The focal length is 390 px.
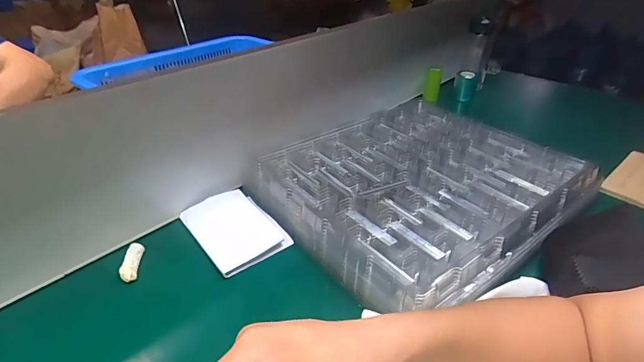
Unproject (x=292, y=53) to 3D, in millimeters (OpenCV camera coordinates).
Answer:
(-50, -215, 652)

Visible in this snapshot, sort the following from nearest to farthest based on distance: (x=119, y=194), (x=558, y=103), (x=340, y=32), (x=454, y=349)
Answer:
(x=454, y=349)
(x=119, y=194)
(x=340, y=32)
(x=558, y=103)

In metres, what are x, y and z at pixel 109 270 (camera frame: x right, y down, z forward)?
(-0.279, 0.118, 0.512)

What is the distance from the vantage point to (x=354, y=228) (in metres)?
0.508

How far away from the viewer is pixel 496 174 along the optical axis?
2.055 ft

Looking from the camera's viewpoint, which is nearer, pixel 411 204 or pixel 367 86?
pixel 411 204

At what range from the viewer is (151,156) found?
56.2cm

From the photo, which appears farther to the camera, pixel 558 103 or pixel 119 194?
pixel 558 103

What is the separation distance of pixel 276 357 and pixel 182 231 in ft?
1.336

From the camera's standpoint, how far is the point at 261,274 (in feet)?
1.677

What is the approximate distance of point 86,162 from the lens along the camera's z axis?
49.8cm

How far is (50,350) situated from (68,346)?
1.6cm

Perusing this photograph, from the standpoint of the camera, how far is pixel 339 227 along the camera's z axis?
50.8 cm

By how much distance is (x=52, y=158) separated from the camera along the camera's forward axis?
0.466m

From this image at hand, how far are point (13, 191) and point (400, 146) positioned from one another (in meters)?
0.568

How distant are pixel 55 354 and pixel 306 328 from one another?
336 mm

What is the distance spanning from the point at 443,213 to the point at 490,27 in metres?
0.687

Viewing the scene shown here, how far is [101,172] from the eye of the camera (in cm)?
51.8

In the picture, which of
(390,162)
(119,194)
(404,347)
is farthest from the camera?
(390,162)

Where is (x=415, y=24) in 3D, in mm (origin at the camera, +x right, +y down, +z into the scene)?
(215, -359, 892)

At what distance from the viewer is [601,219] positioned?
0.522m

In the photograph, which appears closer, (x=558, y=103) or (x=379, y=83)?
(x=379, y=83)

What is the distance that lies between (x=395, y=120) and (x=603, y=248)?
41.8 cm
